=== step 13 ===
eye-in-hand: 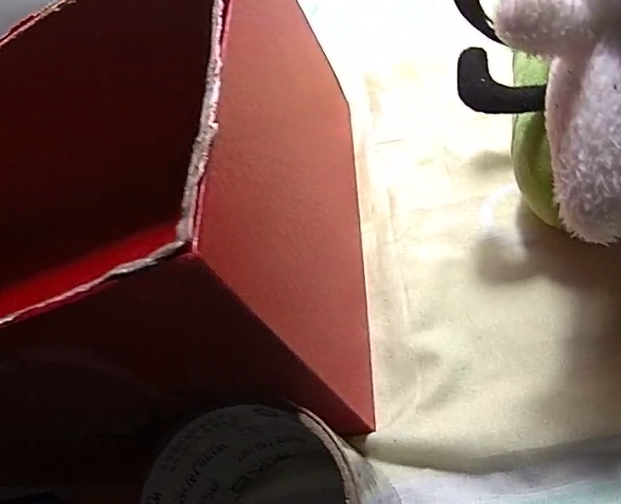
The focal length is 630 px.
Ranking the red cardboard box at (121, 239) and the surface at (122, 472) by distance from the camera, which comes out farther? The red cardboard box at (121, 239).
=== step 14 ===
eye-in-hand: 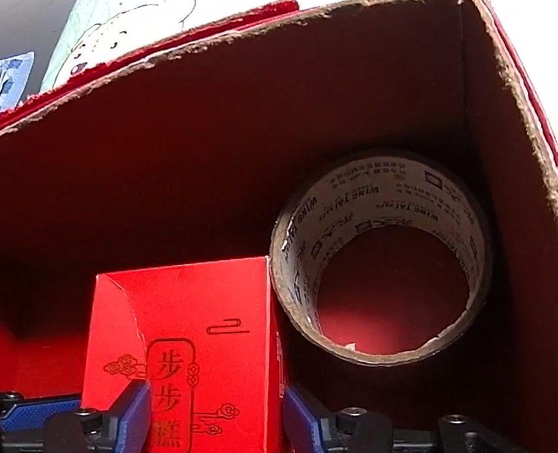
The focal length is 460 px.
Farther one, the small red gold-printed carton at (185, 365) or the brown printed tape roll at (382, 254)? The brown printed tape roll.
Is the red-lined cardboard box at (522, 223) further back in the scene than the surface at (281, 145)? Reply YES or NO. NO.
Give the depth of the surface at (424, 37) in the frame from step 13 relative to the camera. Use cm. 34.6 centimetres.
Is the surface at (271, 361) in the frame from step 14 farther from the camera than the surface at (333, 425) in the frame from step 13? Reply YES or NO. NO.
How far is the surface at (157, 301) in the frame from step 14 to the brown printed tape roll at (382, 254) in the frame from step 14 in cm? 10.5 centimetres.
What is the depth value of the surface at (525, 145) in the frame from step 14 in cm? 8.8 centimetres.
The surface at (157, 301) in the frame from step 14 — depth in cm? 16.5 centimetres.
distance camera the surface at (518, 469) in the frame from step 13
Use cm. 19.7 centimetres.
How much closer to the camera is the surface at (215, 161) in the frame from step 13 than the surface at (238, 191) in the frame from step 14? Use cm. 4.3 centimetres.
